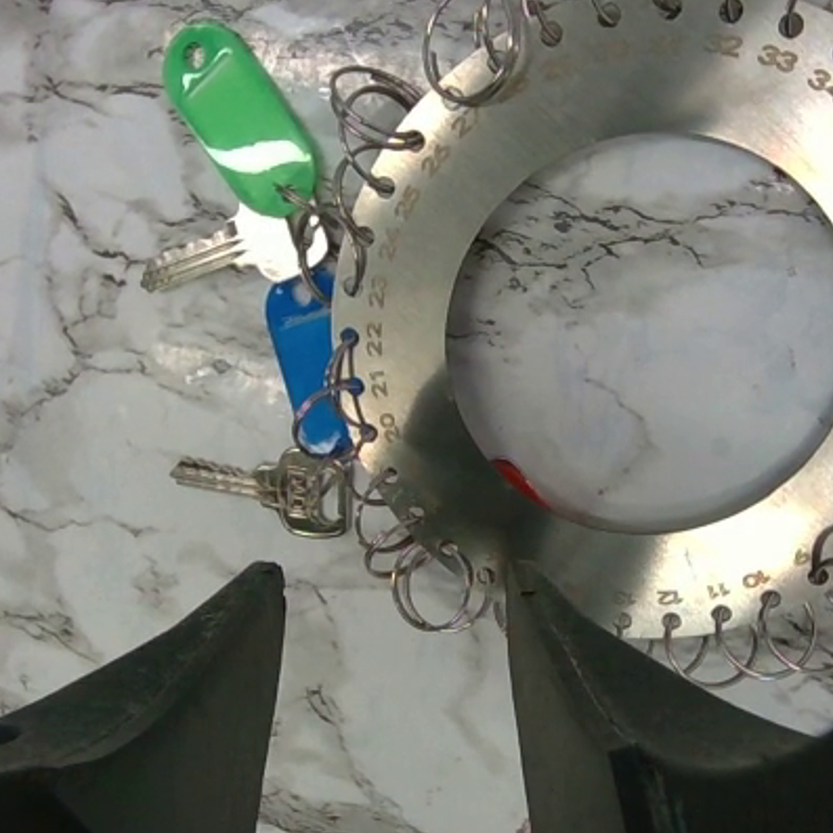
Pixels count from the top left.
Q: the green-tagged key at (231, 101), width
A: I'd estimate 2.3 cm.
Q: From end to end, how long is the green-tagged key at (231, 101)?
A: Roughly 4.4 cm.
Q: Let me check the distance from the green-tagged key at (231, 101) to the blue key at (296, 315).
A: 5.1 cm or so.
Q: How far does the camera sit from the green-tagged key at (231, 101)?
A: Depth: 19.1 cm.
